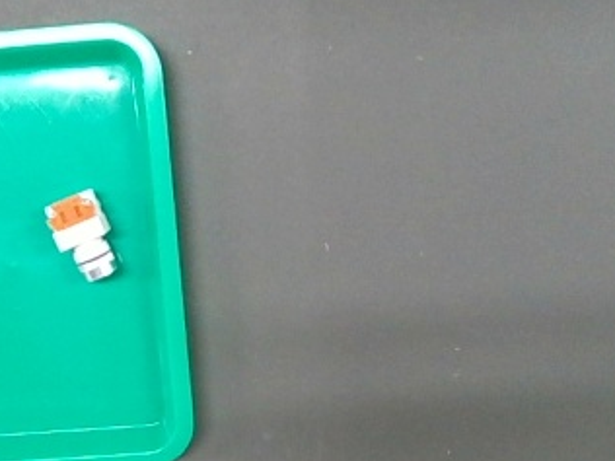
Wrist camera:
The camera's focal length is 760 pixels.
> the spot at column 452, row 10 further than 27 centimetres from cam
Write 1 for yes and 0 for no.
1
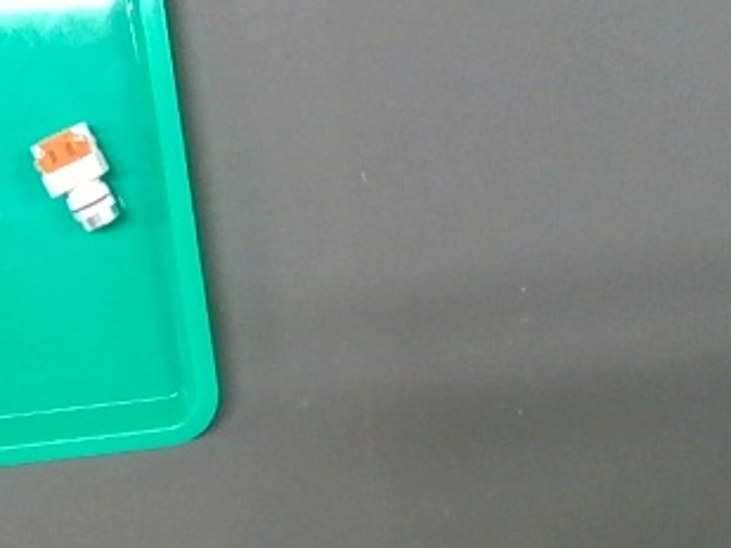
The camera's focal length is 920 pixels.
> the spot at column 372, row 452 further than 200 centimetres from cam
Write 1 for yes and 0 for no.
0
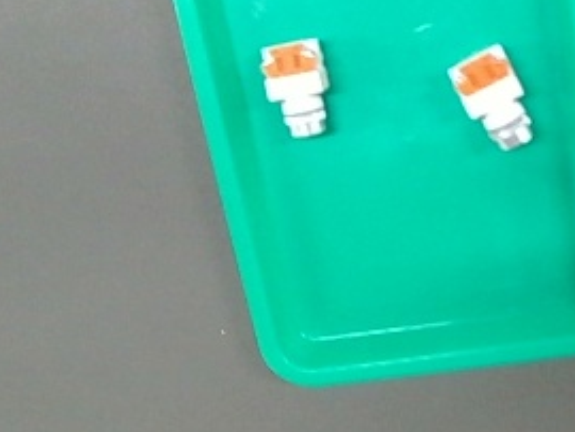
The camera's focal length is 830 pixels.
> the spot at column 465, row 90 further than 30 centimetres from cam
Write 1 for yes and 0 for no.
1
